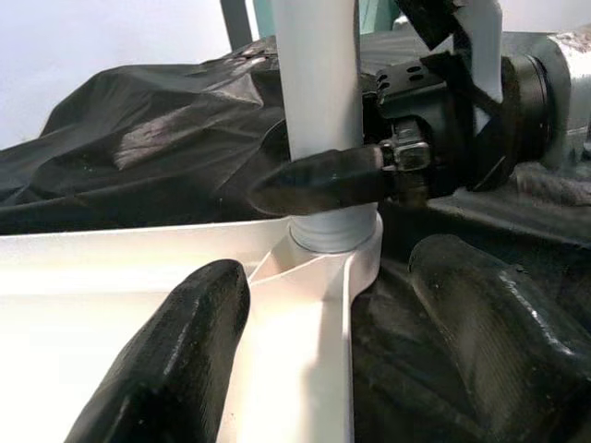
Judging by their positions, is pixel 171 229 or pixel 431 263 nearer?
pixel 431 263

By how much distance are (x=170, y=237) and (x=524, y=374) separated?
189mm

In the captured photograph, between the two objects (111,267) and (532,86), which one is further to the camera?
(111,267)

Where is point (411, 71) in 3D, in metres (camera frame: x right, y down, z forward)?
(0.049, -0.068, 0.167)

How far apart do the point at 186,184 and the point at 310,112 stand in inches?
6.29

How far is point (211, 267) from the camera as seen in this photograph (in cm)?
9.4

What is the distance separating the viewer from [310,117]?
0.159 metres

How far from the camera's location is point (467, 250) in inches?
3.41

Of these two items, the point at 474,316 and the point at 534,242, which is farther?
the point at 534,242

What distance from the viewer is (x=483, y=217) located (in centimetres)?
22.9

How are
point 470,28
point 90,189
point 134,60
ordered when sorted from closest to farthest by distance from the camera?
point 470,28
point 90,189
point 134,60

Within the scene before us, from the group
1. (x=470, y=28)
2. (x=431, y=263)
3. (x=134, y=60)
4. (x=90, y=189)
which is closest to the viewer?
(x=431, y=263)

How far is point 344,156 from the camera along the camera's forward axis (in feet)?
0.502

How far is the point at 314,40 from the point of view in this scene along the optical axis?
5.66 inches

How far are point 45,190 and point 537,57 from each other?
13.56 inches

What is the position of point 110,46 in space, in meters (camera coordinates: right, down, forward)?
(-0.260, -0.244, 0.514)

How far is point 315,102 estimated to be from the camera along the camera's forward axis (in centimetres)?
15.5

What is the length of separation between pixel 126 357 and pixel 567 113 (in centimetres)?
16.6

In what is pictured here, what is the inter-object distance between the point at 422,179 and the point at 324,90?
0.053m

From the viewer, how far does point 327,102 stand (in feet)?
0.506

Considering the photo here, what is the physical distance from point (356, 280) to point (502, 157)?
0.287ft

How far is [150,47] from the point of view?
1.846ft

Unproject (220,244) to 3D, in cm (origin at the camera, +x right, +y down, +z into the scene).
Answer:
(-4.5, 1.1, 21.5)
